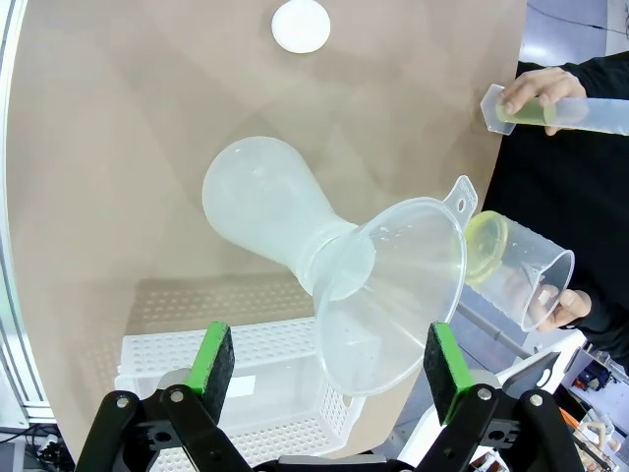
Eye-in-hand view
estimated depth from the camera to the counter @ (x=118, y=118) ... 10 inches.
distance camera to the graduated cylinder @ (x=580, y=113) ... 11 inches.
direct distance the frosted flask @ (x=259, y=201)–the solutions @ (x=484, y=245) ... 10 inches.
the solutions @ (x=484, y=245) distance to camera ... 14 inches.
